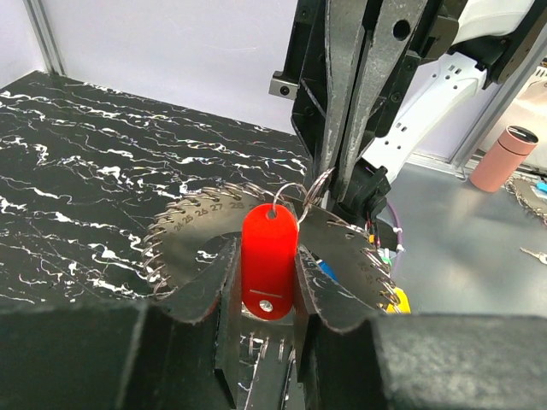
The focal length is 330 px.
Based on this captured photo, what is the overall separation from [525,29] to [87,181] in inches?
26.77

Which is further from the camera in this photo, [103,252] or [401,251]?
[401,251]

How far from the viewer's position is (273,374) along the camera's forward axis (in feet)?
1.349

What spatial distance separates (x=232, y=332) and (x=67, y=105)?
81.6 centimetres

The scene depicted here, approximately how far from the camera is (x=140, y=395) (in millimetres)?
40

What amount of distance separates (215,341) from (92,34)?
0.912 meters

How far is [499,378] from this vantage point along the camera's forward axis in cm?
3.0

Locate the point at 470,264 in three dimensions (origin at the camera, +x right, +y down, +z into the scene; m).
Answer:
(0.342, 0.099, 0.578)

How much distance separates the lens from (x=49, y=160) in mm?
602

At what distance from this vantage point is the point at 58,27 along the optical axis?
0.769m

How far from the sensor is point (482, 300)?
1.735ft

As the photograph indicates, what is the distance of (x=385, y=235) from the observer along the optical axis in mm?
592

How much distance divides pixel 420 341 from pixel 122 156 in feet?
2.257

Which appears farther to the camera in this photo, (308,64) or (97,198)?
(97,198)

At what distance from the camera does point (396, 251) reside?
1.872 feet

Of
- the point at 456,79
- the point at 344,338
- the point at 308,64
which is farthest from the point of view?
the point at 456,79

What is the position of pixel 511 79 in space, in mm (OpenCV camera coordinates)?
(459, -249, 638)

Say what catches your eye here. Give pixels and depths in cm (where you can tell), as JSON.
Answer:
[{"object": "red-headed key", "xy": [269, 259], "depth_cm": 12.9}, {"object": "grey toothed metal disc", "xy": [198, 232]}]
